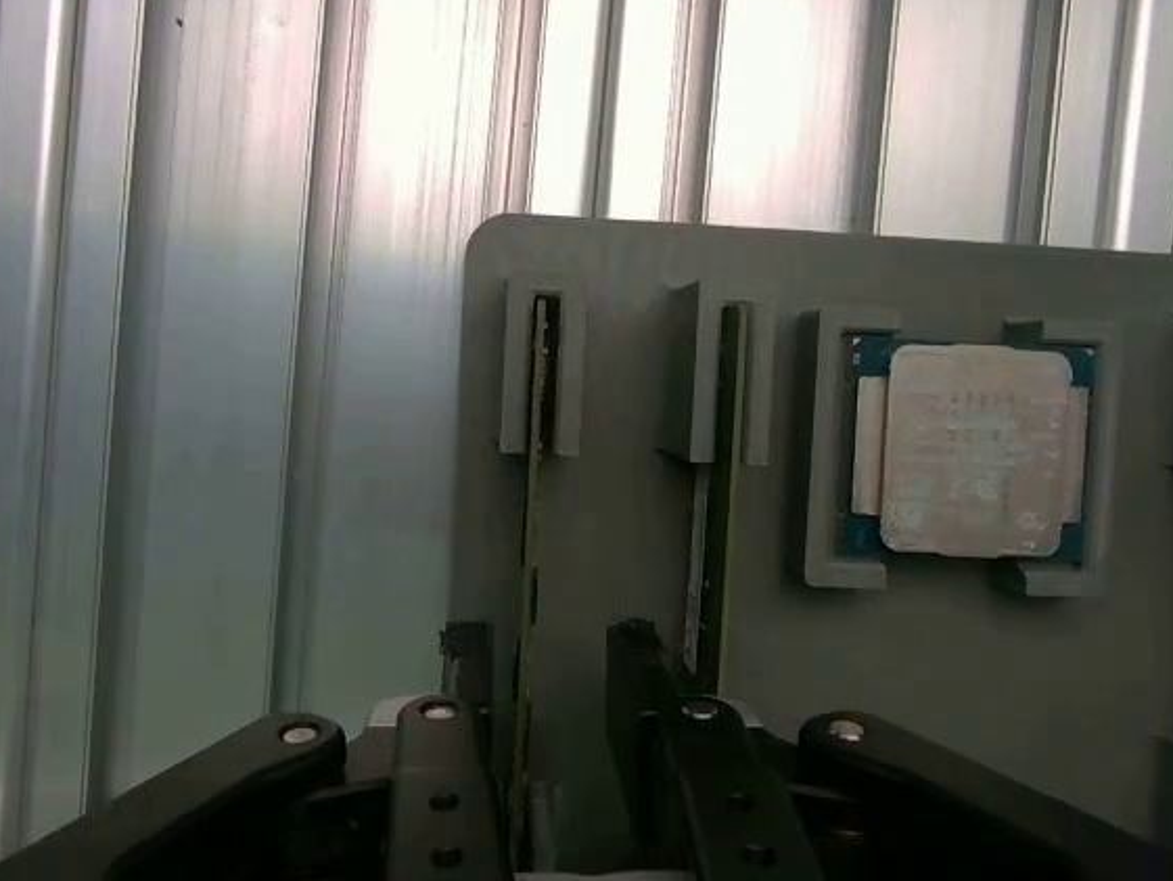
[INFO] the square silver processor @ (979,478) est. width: 4.7 centimetres
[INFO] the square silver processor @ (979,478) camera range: 16.7 centimetres
